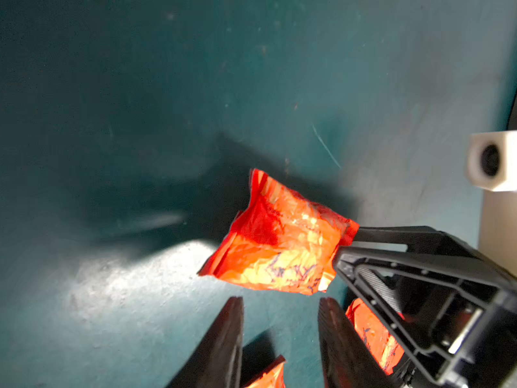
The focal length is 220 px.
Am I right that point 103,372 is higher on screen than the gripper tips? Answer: no
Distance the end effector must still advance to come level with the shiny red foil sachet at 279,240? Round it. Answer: 2 centimeters
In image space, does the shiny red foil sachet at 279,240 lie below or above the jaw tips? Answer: above
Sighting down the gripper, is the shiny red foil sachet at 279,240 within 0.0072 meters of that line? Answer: no
